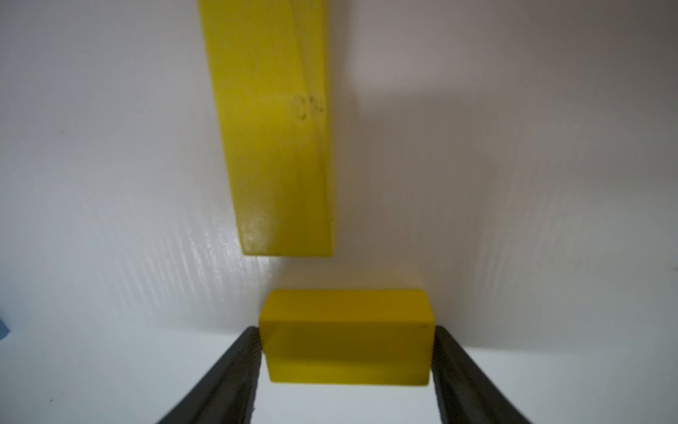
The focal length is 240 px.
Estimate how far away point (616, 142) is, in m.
0.074
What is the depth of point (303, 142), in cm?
6.7
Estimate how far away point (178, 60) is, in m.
0.069
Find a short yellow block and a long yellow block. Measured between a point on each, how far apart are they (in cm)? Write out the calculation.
Short yellow block: pixel (346, 352), depth ≈ 8.3 cm
Long yellow block: pixel (274, 128), depth ≈ 6.6 cm
Difference in the image plane ≈ 7.1 cm
Depth difference = 8.3 - 6.6 = 1.7 cm
Total distance = sqrt(difference in the image plane^2 + depth difference^2) = sqrt(7.1^2 + 1.7^2) = 7.3 cm
